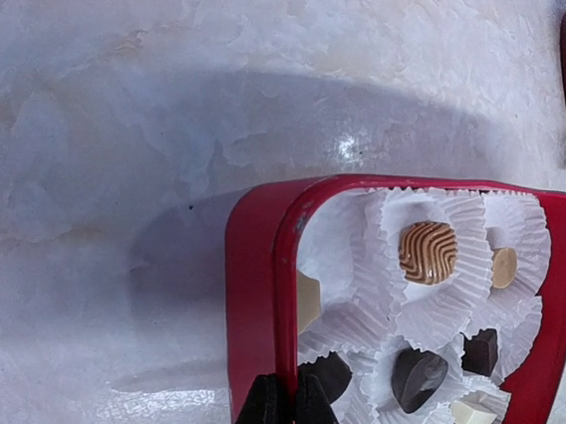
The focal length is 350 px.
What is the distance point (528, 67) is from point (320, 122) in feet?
0.660

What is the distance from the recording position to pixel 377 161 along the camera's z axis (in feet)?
0.518

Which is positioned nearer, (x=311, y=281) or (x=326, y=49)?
(x=311, y=281)

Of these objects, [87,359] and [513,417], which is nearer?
[87,359]

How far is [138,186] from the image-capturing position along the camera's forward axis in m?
0.121

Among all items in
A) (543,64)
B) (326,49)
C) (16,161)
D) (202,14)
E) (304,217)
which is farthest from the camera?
(543,64)

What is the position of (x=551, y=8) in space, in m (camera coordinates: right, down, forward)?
(0.269, -0.205, 0.238)

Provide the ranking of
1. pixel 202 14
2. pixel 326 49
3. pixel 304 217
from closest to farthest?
pixel 304 217 → pixel 202 14 → pixel 326 49

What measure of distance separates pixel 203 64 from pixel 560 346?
0.241 meters

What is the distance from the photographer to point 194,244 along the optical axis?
130 mm

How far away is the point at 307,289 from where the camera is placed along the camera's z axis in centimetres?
12.1

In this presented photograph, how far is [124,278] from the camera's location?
0.120 m

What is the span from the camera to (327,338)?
0.415ft

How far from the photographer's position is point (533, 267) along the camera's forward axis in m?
0.169

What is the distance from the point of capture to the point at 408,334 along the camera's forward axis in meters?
0.144

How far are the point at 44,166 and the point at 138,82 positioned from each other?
47 mm

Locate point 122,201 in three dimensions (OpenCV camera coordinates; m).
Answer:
(-0.058, -0.004, 0.119)

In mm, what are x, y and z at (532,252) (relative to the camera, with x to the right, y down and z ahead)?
(146, 23, 169)

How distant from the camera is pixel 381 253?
5.15 inches

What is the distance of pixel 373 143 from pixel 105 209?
0.384 feet

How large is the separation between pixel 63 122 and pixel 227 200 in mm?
70

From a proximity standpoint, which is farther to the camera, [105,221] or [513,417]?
[513,417]

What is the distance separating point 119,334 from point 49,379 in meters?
0.039
